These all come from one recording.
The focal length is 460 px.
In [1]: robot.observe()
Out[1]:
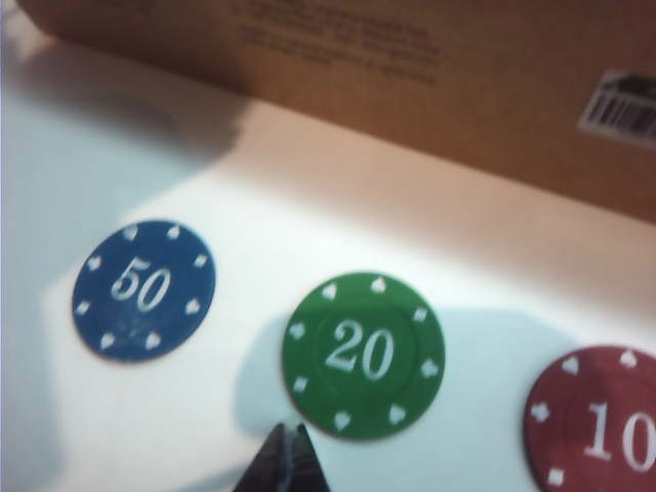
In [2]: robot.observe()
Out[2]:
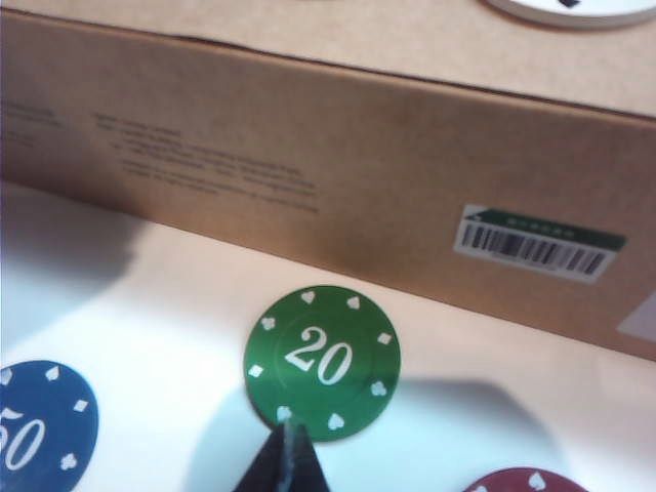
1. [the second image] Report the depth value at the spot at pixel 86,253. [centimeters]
The camera depth at the spot at pixel 86,253 is 13.7 centimeters.
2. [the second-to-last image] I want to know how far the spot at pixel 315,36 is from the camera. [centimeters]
The spot at pixel 315,36 appears at a camera distance of 10.9 centimeters.
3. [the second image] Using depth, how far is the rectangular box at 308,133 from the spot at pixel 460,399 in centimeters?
Measured in 3D, the distance from the rectangular box at 308,133 to the spot at pixel 460,399 is 7.0 centimeters.
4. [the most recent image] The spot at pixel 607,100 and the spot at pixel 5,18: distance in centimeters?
A straight line from the spot at pixel 607,100 to the spot at pixel 5,18 would be 10.6 centimeters long.
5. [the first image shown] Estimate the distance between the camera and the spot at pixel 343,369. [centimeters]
Seen from the camera, the spot at pixel 343,369 lies at a depth of 10.9 centimeters.
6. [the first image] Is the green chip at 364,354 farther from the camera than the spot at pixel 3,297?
No
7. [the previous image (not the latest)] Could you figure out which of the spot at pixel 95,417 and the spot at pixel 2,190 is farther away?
When the spot at pixel 95,417 and the spot at pixel 2,190 are compared by camera distance, the farther is the spot at pixel 2,190.
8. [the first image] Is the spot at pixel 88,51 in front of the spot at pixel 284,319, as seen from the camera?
No
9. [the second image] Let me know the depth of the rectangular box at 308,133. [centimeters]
The rectangular box at 308,133 lies at roughly 8.6 centimeters from the camera.
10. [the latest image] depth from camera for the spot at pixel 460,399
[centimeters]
The spot at pixel 460,399 appears at a camera distance of 10.8 centimeters.
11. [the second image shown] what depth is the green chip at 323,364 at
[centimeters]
From where the picture was taken, the green chip at 323,364 is about 11.4 centimeters away.
